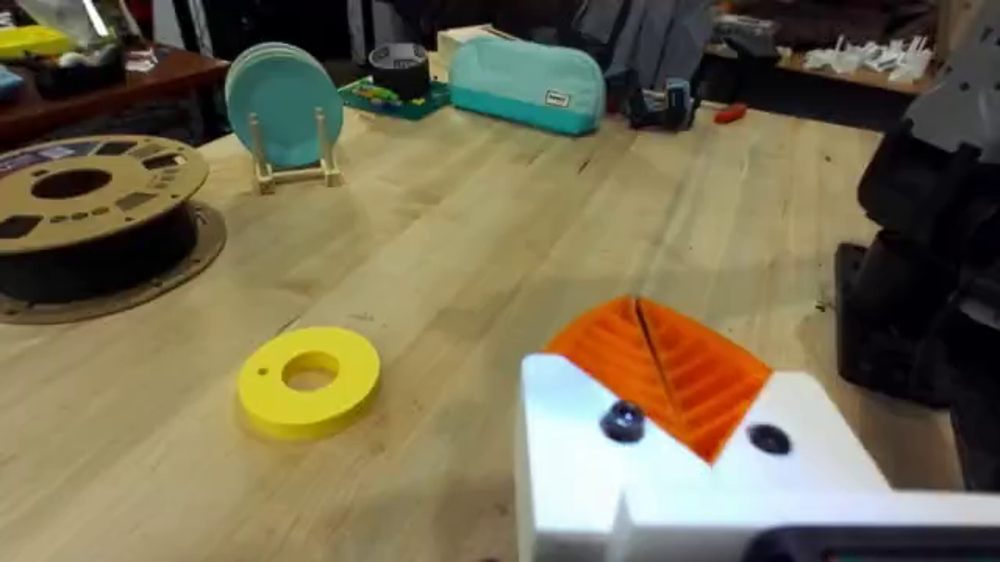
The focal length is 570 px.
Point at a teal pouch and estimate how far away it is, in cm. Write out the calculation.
Position in the image: (528, 83)
Opposite edges: (451, 71), (604, 97)
Size in the image = √((604 − 451)² + (97 − 71)²) = 155 px
Real size ≈ 22.1 cm
Depth = focal length × real size / size in the image = 570 × 22.1 / 155 = 81.3 cm
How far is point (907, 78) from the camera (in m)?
1.56
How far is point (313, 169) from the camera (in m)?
0.62
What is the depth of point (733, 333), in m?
0.44
